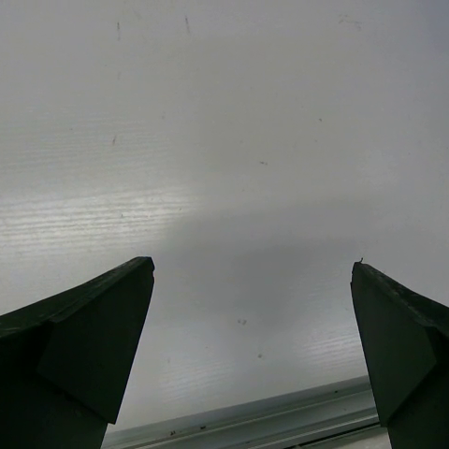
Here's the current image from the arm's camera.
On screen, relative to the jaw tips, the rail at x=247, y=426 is lower.
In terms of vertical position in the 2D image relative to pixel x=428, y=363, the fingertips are further up.
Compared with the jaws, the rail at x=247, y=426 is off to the left.
